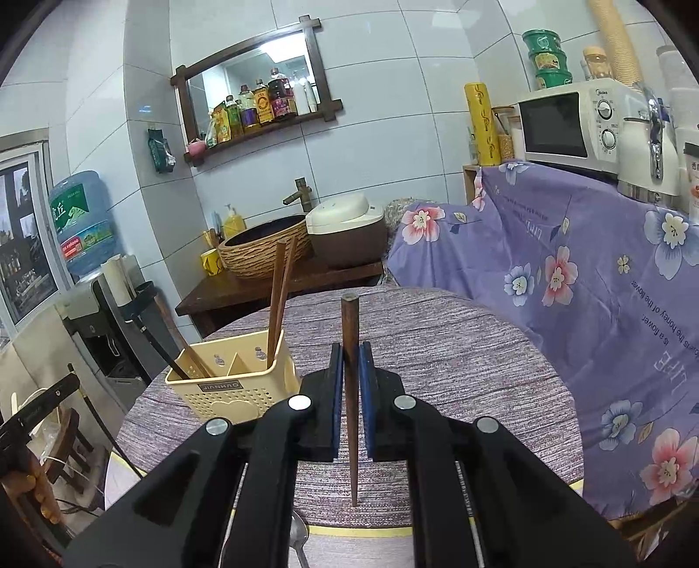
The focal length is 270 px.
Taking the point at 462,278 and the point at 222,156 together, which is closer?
the point at 462,278

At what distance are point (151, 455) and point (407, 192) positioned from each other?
1285 millimetres

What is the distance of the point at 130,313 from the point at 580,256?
53.57 inches

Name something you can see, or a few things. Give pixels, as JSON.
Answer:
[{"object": "plain brown wooden chopstick", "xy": [351, 393]}, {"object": "spoon", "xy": [299, 540]}]

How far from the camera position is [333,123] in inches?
40.82

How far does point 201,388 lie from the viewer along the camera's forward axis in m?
0.23

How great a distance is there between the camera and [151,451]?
29.6 cm

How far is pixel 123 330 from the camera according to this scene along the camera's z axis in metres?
0.72

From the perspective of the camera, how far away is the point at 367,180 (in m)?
1.15

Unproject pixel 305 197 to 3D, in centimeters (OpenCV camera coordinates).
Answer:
(-19.1, -35.9, 109.4)

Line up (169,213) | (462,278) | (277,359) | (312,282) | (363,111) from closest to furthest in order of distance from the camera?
(277,359), (462,278), (312,282), (169,213), (363,111)

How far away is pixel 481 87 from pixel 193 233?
140.0 cm

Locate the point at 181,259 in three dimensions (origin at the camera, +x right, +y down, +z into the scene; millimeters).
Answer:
(-716, -95, 975)

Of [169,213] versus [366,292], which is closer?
[366,292]

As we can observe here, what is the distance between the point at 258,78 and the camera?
930 mm

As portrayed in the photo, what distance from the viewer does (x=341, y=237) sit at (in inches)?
29.44

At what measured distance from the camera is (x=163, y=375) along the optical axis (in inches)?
19.33

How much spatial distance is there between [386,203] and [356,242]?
1.717 feet
